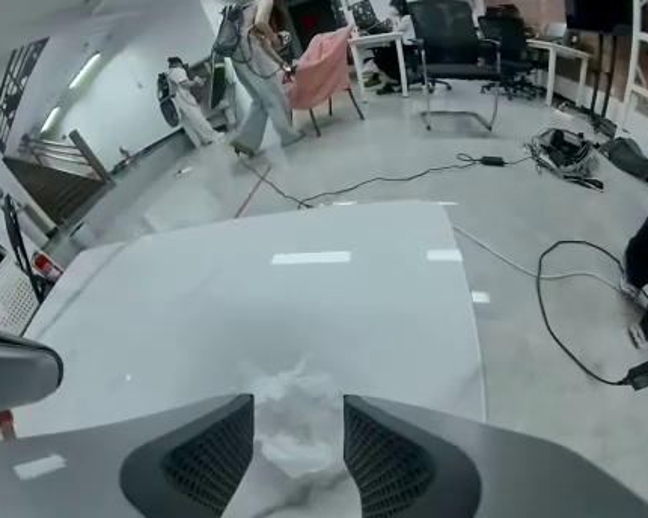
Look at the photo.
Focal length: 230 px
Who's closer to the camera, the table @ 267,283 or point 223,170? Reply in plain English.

Measured from the camera, the closer of the table @ 267,283 and point 223,170 is the table @ 267,283.

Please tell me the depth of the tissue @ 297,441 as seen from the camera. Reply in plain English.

The tissue @ 297,441 is at a depth of 4.9 inches.

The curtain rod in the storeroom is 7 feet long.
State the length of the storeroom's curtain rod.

7 feet

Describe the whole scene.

A gripper is held over a shiny white tabletop with a crumpled, whitish, see-through item between its jaws. Beyond it is a bright indoor room with a pale glossy floor, cables, chairs, desks and several people. The view is tilted.

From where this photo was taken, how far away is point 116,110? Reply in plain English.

From where the picture was taken, point 116,110 is about 128.4 inches away.

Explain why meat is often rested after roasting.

Resting lets the juices settle back through the meat, so less runs out when it is cut.

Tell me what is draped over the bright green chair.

The chair that looks draped with fabric is pink, not bright green.

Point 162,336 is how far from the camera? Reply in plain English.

The distance between the camera and point 162,336 comes out to 8.3 inches.

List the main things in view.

Gripper jaws, white tabletop, crumpled whitish item, chairs, desks, cables, people

